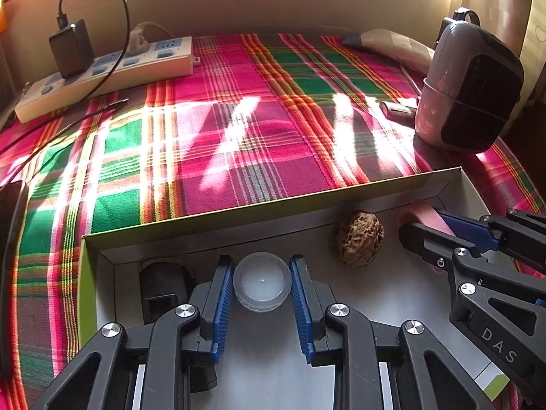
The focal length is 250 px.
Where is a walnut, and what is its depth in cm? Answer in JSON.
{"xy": [359, 239], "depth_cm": 11.3}
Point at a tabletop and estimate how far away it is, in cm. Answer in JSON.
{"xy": [220, 134], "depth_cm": 18.8}
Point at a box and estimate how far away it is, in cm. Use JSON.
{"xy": [302, 203], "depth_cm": 11.8}
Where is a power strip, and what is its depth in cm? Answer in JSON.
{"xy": [110, 84], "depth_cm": 22.1}
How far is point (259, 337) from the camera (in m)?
0.11
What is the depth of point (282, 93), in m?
0.23
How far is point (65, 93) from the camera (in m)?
0.20
